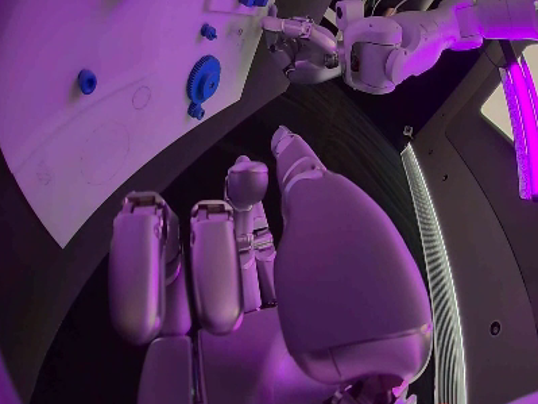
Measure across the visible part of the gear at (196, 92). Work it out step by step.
True span ≈ 7.7 cm
Edges: (187, 113), (214, 58)
Span in pixels = √((214 - 187)² + (113 - 58)²) = 61 px
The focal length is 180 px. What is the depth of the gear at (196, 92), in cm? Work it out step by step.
Distance = focal length × true span / span in pixels = 180 × 7.7 / 61 = 22.7 cm
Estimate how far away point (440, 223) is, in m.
1.533
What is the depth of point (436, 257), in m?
1.384
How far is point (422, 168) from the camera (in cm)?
219.1
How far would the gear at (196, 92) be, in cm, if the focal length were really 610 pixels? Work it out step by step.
Distance = focal length × true span / span in pixels = 610 × 7.7 / 61 = 77.0 cm
